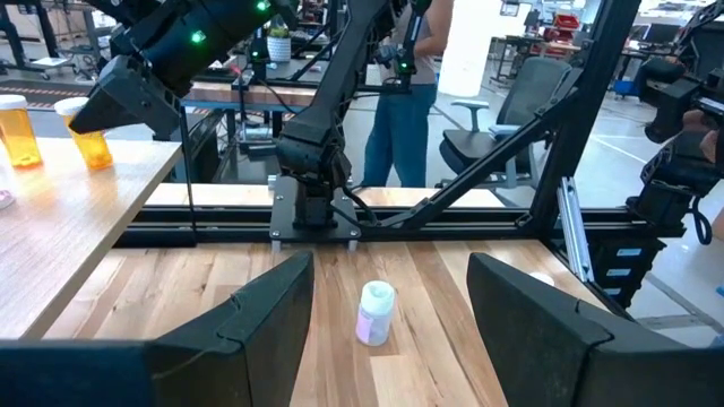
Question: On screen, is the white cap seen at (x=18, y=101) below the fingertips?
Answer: No

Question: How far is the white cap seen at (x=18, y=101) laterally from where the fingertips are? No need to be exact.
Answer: Left: 31 cm

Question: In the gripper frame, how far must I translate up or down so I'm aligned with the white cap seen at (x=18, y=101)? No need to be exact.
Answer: Up: 3 cm

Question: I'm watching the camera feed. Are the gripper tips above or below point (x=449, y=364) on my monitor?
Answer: Above

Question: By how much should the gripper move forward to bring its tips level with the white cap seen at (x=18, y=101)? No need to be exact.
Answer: 23 cm

